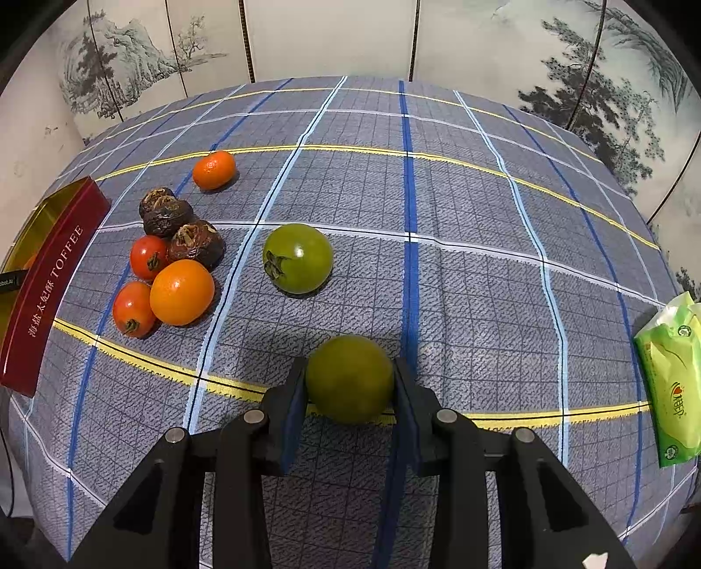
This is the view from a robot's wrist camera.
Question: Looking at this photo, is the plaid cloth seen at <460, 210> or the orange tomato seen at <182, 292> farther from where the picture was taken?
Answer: the plaid cloth

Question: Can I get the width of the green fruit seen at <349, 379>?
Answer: 3.4 centimeters

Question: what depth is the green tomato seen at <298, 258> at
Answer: 12.4 centimeters

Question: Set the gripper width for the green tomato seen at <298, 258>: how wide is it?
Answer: 3.5 centimeters

